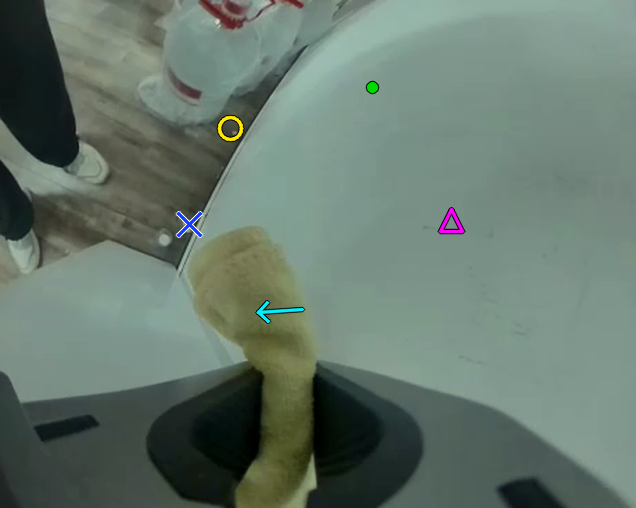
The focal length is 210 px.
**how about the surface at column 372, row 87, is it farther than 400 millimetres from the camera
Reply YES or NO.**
NO

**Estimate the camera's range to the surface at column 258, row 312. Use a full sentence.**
The distance between the camera and the surface at column 258, row 312 comes out to 94 millimetres.

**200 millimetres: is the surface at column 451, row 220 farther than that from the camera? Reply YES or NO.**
NO

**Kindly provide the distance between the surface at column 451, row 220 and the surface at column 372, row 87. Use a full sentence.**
The distance separating the surface at column 451, row 220 and the surface at column 372, row 87 is roughly 271 millimetres.

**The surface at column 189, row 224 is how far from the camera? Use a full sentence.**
The distance between the camera and the surface at column 189, row 224 comes out to 726 millimetres.

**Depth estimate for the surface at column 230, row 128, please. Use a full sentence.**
The distance between the lens and the surface at column 230, row 128 is 779 millimetres.

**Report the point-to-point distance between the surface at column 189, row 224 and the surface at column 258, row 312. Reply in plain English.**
Straight-line distance, the surface at column 189, row 224 to the surface at column 258, row 312: 807 millimetres.

